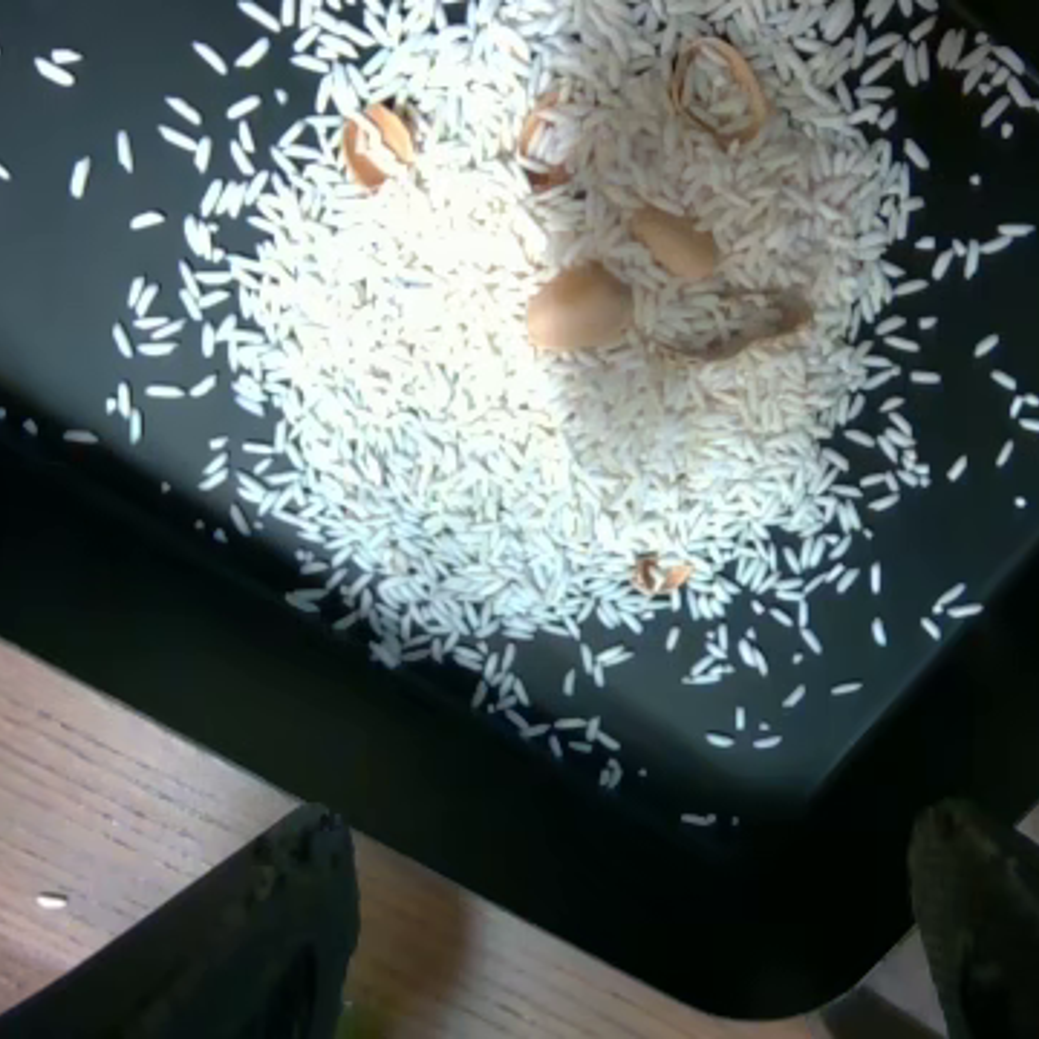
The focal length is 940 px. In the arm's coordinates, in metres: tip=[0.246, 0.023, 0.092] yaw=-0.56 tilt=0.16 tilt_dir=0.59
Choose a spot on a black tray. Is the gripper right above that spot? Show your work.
Black tray: at (21, 523)
Going straight down, the gripper lands at: (592, 538)
Gap right in the image: about -0.104 m
Gap up in the image: about 0.008 m
Image right, in the arm's axes = (cos(yaw), sin(yaw)) = (cos(-0.56), sin(-0.56)) = (0.847, -0.531)
Image up, in the arm's axes = (-sin(yaw), cos(yaw)) = (0.531, 0.847)
Move = gap right * image right + gap up * image up = -0.104 * (0.847, -0.531) + 0.008 * (0.531, 0.847) = (-0.084, 0.062) m
New position = tip + move = (0.246, 0.023) + (-0.084, 0.062) = (0.162, 0.085) m
Length of the move = sqrt((-0.084)^2 + 0.062^2) = 0.104 m
Lined up (within 0.02 m)? 0.104 >= 0.02, so no
